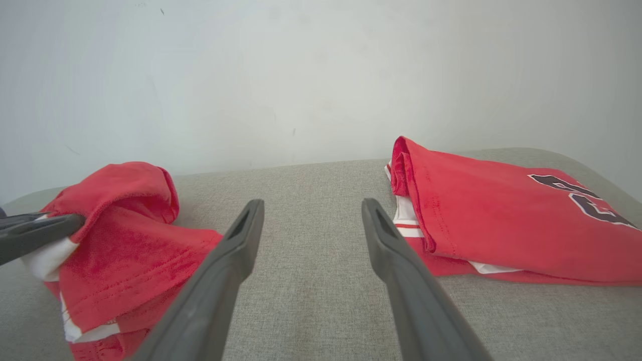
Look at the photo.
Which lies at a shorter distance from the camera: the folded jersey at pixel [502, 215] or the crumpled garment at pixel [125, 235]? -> crumpled garment
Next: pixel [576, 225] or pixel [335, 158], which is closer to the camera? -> pixel [576, 225]
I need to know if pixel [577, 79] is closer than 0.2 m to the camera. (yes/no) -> no
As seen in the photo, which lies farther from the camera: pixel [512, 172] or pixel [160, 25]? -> pixel [160, 25]
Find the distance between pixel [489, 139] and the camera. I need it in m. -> 0.471
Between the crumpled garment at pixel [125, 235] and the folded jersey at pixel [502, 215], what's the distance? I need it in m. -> 0.272
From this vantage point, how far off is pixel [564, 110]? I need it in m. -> 0.426
